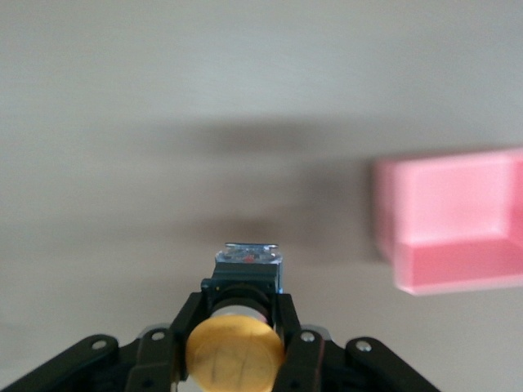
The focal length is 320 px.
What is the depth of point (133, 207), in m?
0.311
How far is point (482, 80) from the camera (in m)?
0.288
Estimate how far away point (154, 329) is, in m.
0.121
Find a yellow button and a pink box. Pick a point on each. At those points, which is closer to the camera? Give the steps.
Yellow button: at (235, 355), depth ≈ 11.6 cm
Pink box: at (453, 216), depth ≈ 32.1 cm
Compare the depths: 11.6 < 32.1
Closer to the camera: yellow button
